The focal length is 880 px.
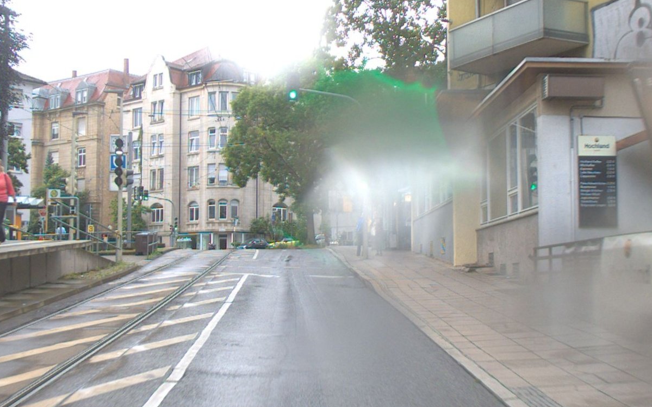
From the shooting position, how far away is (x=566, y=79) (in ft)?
58.9

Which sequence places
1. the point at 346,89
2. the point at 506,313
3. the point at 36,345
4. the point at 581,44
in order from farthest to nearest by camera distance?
the point at 346,89
the point at 581,44
the point at 506,313
the point at 36,345

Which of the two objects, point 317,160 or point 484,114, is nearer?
point 484,114

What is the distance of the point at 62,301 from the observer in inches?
589

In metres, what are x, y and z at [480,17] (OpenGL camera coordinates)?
(4.59, 5.26, -26.18)

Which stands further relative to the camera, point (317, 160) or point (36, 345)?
point (317, 160)

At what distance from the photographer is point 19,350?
9282 millimetres

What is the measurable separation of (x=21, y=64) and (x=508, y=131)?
31327 millimetres

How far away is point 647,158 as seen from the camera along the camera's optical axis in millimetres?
17788

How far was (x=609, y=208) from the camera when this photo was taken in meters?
18.2

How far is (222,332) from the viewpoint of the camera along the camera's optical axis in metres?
11.2

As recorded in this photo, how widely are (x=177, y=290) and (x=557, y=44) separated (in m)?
11.6

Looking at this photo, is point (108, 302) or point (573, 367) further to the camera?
point (108, 302)

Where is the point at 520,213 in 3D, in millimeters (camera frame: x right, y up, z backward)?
(4642, -228, -21024)

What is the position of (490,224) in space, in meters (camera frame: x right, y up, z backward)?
(4.58, -0.56, -24.44)

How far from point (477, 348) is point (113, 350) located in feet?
13.4

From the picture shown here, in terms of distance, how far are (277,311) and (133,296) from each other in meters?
3.46

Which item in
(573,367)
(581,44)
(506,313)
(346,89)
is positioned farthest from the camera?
(346,89)

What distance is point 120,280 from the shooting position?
2061 cm

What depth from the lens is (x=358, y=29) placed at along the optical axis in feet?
123

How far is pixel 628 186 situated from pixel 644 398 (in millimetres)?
12075

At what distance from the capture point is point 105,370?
8.07 meters

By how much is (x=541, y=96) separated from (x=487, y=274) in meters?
4.77
